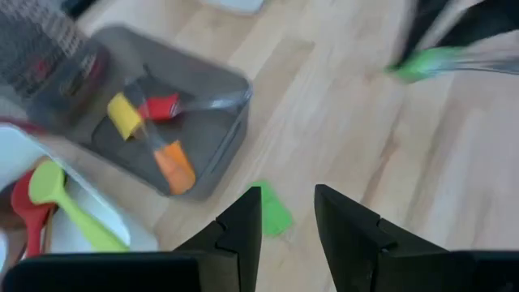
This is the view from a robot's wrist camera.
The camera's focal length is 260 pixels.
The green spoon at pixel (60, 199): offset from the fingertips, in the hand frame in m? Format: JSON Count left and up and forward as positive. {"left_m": 0.198, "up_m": -0.071, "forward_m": 0.114}
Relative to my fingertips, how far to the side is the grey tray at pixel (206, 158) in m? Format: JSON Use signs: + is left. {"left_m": 0.076}
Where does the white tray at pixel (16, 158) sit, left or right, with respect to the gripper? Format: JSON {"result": "left"}
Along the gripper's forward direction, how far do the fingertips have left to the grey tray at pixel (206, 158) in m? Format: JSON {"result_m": 0.191}
